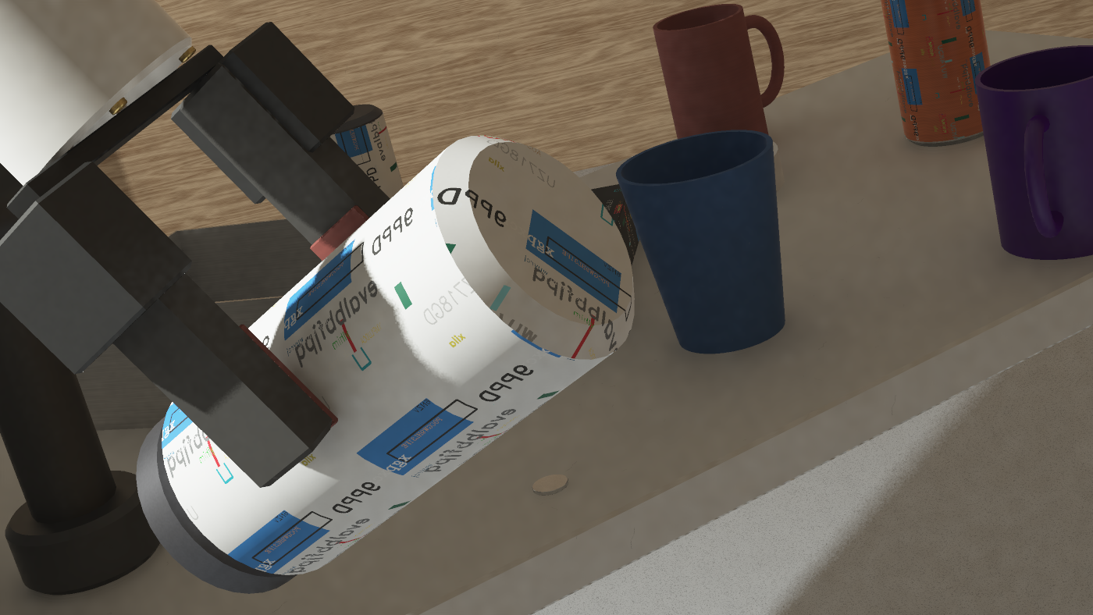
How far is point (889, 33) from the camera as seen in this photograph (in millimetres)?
1237

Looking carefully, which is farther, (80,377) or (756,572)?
(756,572)

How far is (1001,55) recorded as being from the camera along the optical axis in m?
1.42

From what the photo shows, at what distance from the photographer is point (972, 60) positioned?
1222mm

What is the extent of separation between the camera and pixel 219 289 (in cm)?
122.2

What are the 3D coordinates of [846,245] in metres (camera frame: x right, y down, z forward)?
(0.186, -0.038, 1.108)

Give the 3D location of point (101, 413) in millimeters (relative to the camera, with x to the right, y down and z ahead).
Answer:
(-277, 66, 1113)

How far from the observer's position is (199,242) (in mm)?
1212

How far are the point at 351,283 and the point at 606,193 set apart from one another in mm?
782

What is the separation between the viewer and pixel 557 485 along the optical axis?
0.89m

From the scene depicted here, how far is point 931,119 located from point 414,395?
0.87 meters

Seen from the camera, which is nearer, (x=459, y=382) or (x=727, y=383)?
(x=459, y=382)

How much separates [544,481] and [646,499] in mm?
61

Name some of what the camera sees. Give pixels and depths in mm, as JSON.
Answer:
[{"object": "coin", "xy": [550, 485], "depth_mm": 888}, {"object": "cup", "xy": [711, 236], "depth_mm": 962}]

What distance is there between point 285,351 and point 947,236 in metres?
0.71

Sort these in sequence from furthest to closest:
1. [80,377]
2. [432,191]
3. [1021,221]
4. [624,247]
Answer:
[80,377]
[1021,221]
[624,247]
[432,191]

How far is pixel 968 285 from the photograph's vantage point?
1.00 metres

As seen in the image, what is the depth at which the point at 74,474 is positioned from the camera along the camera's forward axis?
0.90 metres
